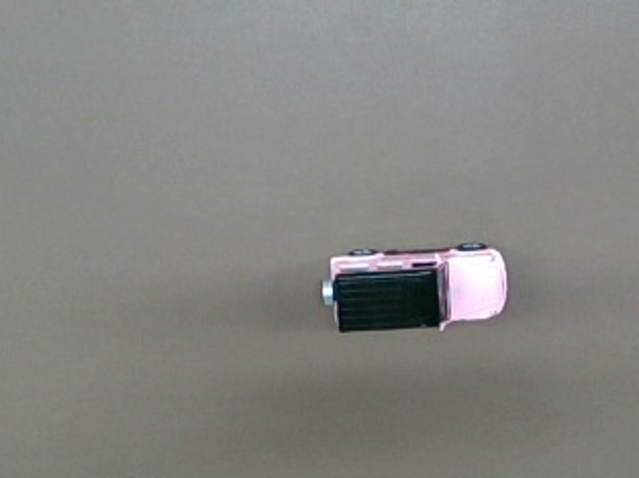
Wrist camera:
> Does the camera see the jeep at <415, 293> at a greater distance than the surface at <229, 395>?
Nope.
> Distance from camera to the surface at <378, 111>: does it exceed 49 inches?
Nope.
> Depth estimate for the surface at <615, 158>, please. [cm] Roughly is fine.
55 centimeters.
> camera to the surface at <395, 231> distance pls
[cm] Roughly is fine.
58 centimeters.
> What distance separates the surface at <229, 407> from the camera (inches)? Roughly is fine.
24 inches.
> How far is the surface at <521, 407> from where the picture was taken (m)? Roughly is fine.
0.60 meters.
